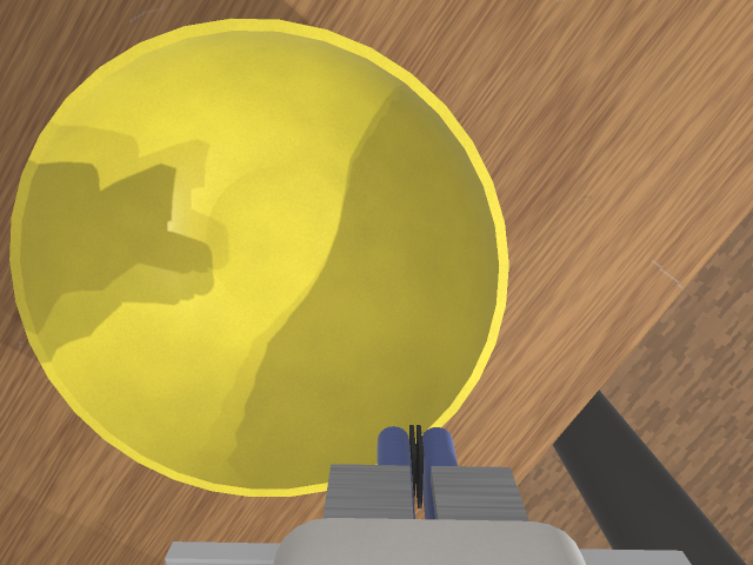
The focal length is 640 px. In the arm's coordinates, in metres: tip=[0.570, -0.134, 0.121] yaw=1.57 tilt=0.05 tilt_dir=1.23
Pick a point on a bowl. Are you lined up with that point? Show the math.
Bowl: pixel (257, 254)
Spot straight below the gripper: (399, 366)
Error right in the picture ≈ -0.054 m
Error up in the picture ≈ 0.036 m
Picture right, in the arm's axes = (cos(yaw), sin(yaw)) = (cos(1.57), sin(1.57)) = (0.001, 1.000)
Picture up, in the arm's axes = (-sin(yaw), cos(yaw)) = (-1.000, 0.001)
Move = error right · picture right + error up · picture up = -0.054 · (0.001, 1.000) + 0.036 · (-1.000, 0.001) = (-0.036, -0.054) m
Goal = tip + move = (0.570, -0.134) + (-0.036, -0.054) = (0.534, -0.188) m
Length of the move = √((-0.036)² + (-0.054)²) = 0.065 m
Lined up (within 0.02 m)? 0.065 ≥ 0.02, so no
